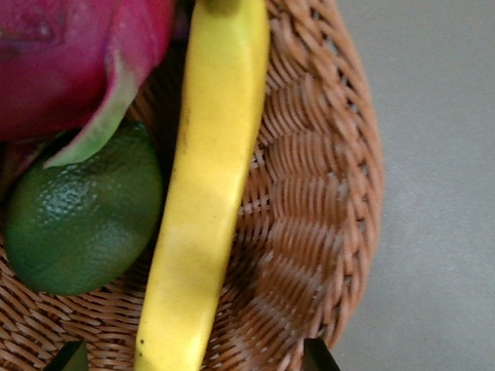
**Question:** If the wrist camera were rolled a full turn about its viewing axis before the shot, which side of the dragon fruit @ 63,49 would the banana appear on, left or right?
**Answer:** right

**Question:** To crop away whatever lies beyond the banana, on the side opposite the dragon fruit @ 63,49, which edge of the image would you trim, right or left?
**Answer:** right

